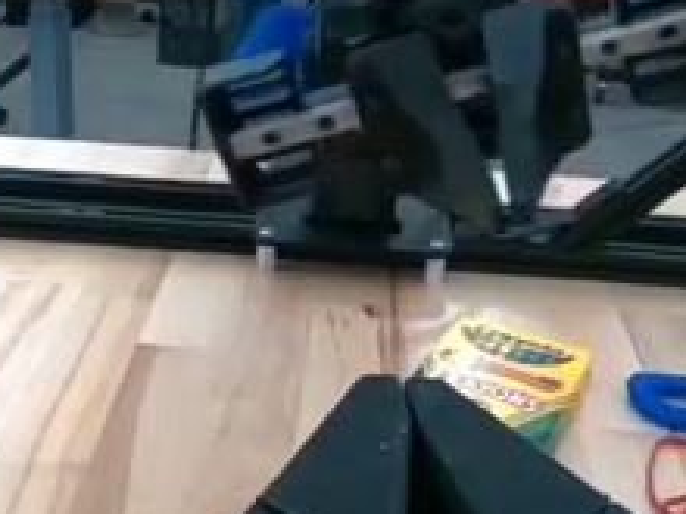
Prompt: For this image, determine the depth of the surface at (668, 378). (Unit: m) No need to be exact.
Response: 0.53 m

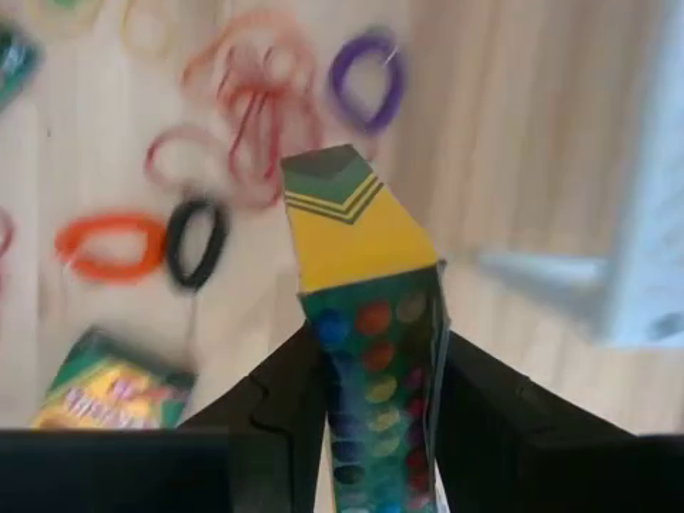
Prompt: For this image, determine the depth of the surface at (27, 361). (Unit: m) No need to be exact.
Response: 0.28 m

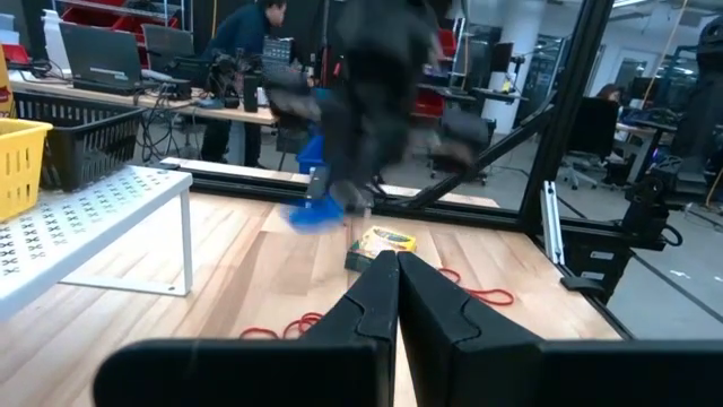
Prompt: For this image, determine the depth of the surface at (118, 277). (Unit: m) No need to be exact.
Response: 0.41 m

